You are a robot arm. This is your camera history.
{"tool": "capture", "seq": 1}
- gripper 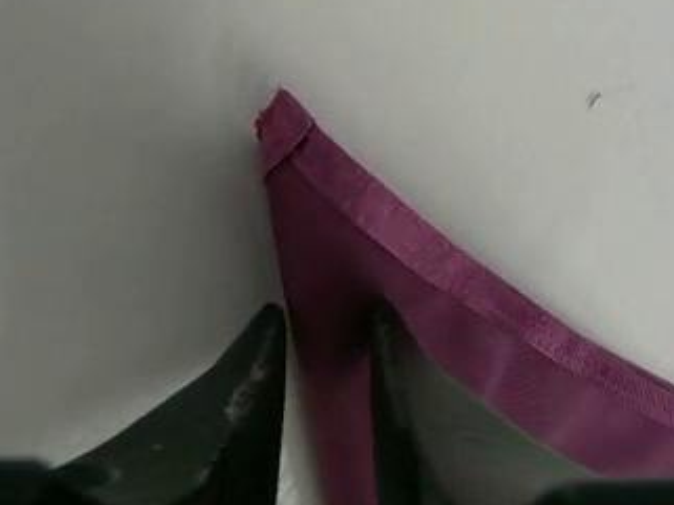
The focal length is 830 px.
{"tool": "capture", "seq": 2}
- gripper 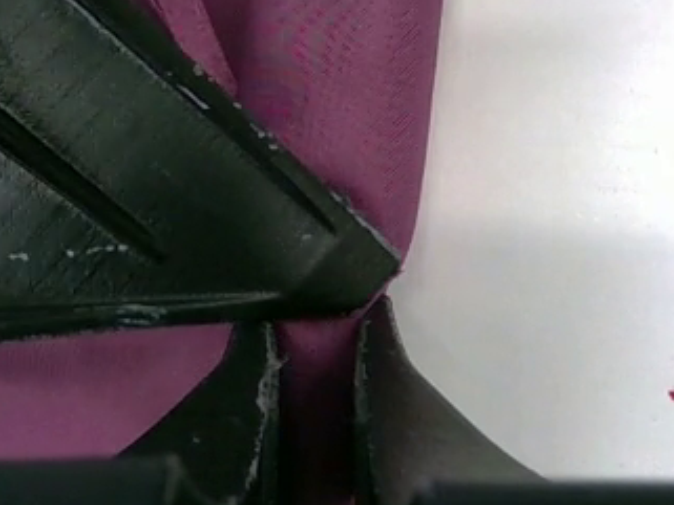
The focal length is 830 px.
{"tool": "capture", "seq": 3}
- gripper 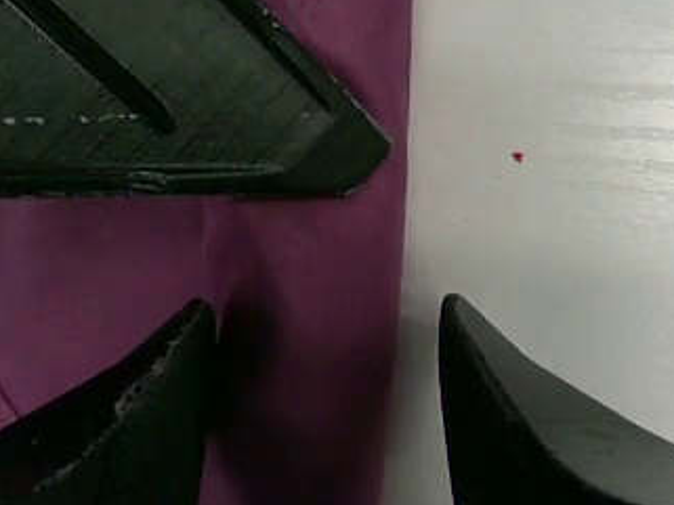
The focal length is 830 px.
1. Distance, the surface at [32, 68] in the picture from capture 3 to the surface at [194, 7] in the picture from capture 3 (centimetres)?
about 2.5 cm
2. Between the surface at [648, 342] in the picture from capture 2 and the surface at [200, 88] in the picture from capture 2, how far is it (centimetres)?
about 8.5 cm
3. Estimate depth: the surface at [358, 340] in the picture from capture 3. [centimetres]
about 15.8 cm
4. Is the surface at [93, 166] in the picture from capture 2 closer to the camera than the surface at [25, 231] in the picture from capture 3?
yes
